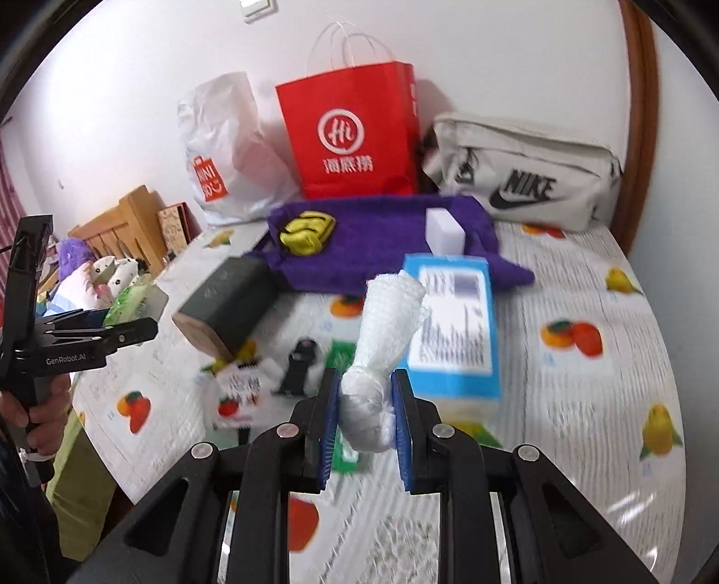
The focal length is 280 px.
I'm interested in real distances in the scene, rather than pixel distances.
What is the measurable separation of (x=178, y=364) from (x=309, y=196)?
1.358 feet

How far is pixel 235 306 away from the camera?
0.30 m

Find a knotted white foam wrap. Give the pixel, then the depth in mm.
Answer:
[383,342], 122 mm

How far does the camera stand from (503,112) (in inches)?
16.58

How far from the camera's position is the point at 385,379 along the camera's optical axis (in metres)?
0.11

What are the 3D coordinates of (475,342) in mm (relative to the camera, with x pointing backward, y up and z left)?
(-203, -39, -90)

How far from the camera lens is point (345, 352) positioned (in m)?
0.27

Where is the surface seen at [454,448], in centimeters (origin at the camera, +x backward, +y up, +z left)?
(-6.7, -4.4, -2.7)

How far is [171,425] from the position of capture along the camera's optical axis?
0.24 meters

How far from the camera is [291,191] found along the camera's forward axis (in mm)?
562

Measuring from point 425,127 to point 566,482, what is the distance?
1.949ft

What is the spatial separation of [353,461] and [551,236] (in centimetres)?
44.9

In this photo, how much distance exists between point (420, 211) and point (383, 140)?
0.14m

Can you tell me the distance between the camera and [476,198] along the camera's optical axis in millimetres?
426

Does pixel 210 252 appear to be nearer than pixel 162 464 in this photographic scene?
No

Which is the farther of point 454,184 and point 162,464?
point 454,184

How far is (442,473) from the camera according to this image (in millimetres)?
63

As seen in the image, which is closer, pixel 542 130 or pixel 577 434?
pixel 577 434
